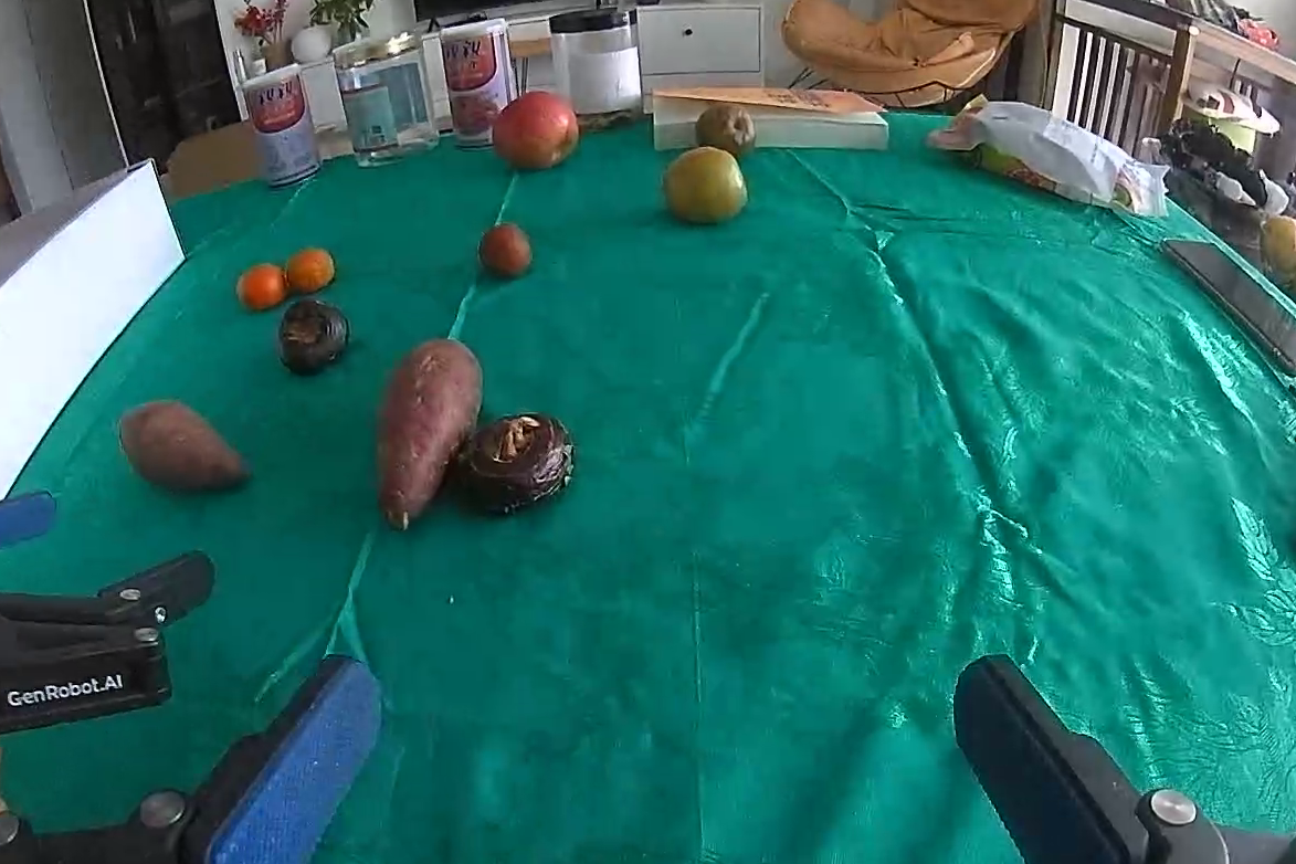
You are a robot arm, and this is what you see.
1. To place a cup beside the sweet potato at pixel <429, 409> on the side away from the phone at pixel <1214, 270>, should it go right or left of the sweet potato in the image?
left
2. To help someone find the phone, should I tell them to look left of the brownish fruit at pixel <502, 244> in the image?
no
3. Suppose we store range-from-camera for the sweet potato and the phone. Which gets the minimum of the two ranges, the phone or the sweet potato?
the sweet potato
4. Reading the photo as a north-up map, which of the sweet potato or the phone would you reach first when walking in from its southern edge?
the sweet potato
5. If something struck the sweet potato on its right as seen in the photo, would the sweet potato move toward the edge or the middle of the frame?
the edge
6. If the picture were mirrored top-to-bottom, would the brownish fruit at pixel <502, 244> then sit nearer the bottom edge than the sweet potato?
yes
